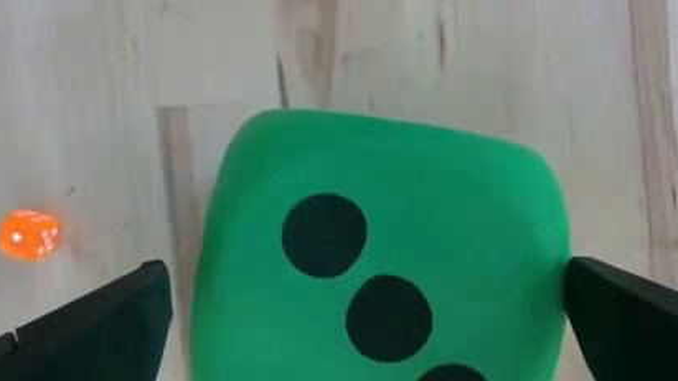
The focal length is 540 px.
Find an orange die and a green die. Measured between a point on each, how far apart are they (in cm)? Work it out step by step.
Orange die: pixel (28, 233), depth ≈ 18.1 cm
Green die: pixel (376, 307), depth ≈ 10.9 cm
Gap across the image ≈ 11.2 cm
Depth gap = 18.1 − 10.9 = 7.2 cm
Total distance = √(gap across the image² + depth gap²) = √(11.2² + 7.2²) = 13.3 cm
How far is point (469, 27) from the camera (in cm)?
18.0
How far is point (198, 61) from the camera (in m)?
0.185
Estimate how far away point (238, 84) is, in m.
0.185
